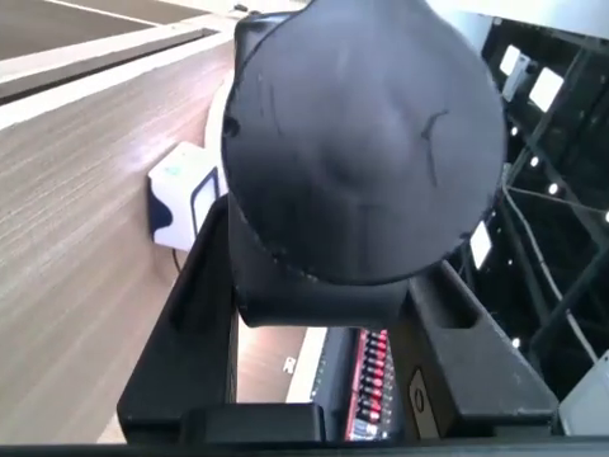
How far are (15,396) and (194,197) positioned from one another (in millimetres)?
271

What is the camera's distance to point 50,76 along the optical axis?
40.8cm

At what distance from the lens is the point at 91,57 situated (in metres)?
0.466

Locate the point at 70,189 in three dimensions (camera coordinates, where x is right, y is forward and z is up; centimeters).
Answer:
(-20.7, 34.9, 3.4)

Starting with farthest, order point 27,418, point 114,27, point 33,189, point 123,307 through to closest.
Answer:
point 114,27
point 123,307
point 27,418
point 33,189

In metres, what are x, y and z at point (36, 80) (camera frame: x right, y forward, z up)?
(-0.270, 0.392, 0.149)

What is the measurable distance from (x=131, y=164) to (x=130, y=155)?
0.012m

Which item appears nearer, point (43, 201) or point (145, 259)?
point (43, 201)

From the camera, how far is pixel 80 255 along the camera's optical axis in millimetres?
396

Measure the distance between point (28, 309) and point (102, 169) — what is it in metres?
0.144

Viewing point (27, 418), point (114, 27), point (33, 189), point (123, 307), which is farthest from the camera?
point (114, 27)

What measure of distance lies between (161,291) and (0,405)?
0.330 meters

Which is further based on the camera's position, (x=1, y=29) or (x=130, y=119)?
(x=1, y=29)

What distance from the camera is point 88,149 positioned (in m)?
0.356

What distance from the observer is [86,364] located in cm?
48.0

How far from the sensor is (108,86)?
1.170ft

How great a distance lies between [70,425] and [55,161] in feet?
1.160

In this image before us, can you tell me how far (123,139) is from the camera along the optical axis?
0.409m

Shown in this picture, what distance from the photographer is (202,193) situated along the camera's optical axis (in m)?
0.516

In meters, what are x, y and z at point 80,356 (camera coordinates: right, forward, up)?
(-0.260, 0.459, -0.148)

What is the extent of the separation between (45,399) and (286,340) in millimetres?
399

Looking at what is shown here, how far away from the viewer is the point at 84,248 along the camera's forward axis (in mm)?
397

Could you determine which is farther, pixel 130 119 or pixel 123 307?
pixel 123 307
